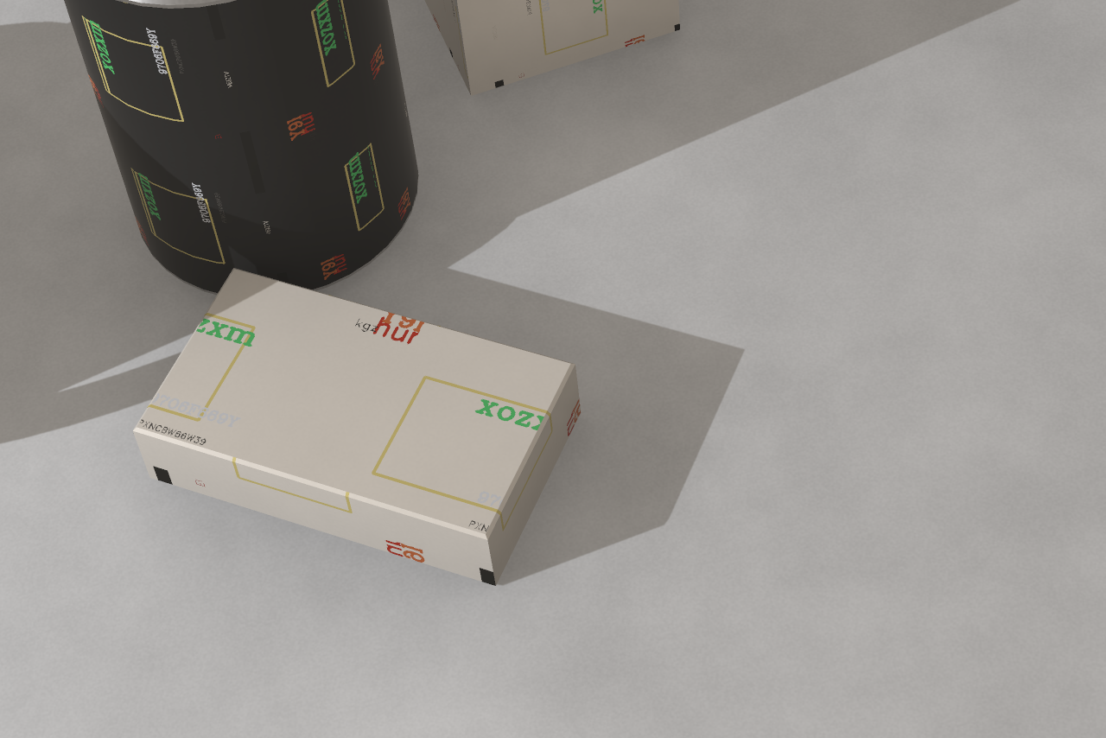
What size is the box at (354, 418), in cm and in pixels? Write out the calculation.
Physical span ≈ 9.3 cm
Opposite edges: (175, 362), (547, 478)
Span in pixels = √((547 - 175)² + (478 - 362)²) = 390 px
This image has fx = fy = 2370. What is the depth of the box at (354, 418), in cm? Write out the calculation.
Distance from the camera = focal length · physical span / span in pixels = 2370 · 9.3 / 390 = 56.5 cm
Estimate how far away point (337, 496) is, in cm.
53.9
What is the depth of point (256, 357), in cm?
56.3
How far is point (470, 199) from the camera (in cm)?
61.6
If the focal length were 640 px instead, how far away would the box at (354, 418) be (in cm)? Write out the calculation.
Distance from the camera = focal length · physical span / span in pixels = 640 · 9.3 / 390 = 15.3 cm
